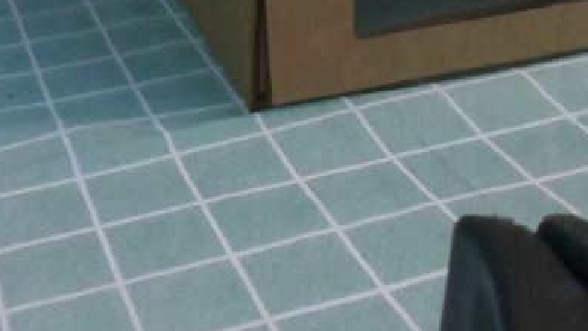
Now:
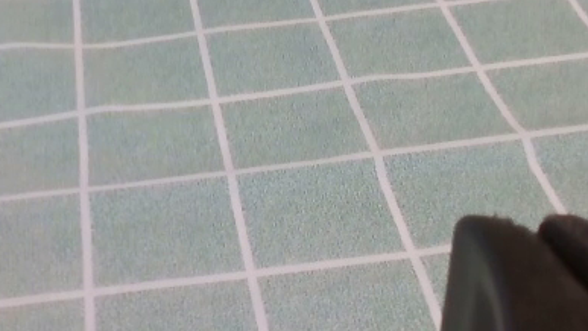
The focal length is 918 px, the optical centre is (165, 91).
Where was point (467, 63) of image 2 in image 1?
[258, 315]
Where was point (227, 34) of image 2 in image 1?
[29, 311]
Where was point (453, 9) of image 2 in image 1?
[242, 260]
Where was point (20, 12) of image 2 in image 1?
out of view
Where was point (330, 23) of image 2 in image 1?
[130, 287]
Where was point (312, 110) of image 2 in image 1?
out of view
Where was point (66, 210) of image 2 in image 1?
out of view
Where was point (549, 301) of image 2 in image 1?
on the gripper
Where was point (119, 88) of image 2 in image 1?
out of view
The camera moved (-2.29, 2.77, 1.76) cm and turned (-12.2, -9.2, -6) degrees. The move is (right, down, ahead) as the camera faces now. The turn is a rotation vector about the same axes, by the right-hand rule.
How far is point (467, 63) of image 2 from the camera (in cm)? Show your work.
In image 1: (258, 315)
Lens distortion: small
Without the rotation = (258, 315) rotated by (12.2, 9.2, 6) degrees = (392, 135)
Disparity in x = 392 - 467 = -75 px
Pixels from centre = 392 - 165 = 227 px
Depth = (focal length * move right - pixels from centre * move ahead) / disparity = (918 * (-2.29) - 227 * 1.76) / (-75) = (-2102.22 - 399.52) / (-75) = -2501.74 / (-75) = 33.4 cm
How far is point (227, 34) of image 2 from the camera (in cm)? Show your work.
In image 1: (29, 311)
Lens distortion: small
Without the rotation = (29, 311) rotated by (12.2, 9.2, 6) degrees = (168, 103)
Disparity in y = 103 - 34 = 69 px
Pixels from centre = 103 - 91 = 12 px
Depth = (focal length * move down - pixels from centre * move ahead) / disparity = (918 * 2.77 - 12 * 1.76) / 69 = (2542.86 - 21.12) / 69 = 2521.74 / 69 = 36.5 cm
